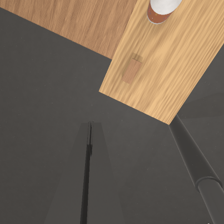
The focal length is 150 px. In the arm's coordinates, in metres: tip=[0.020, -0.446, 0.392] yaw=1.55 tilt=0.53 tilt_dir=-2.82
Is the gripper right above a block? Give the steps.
Block: pixel (131, 71)
Where the gripper would land: (127, 69)
Offset right in the picture ~ 0.013 m
Offset up in the picture ~ -0.008 m
Picture right, in the arm's axes = (cos(yaw), sin(yaw)) = (cos(1.55), sin(1.55)) = (0.021, 1.000)
Picture up, in the arm's axes = (-sin(yaw), cos(yaw)) = (-1.000, 0.021)
Move = offset right * picture right + offset up * picture up = 0.013 * (0.021, 1.000) + (-0.008) * (-1.000, 0.021) = (0.008, 0.013) m
New position = tip + move = (0.020, -0.446) + (0.008, 0.013) = (0.028, -0.433) m
Distance to move = sqrt(0.008**2 + 0.013**2) = 0.015 m
Lined up (within 0.02 m)? 0.015 < 0.02, so yes
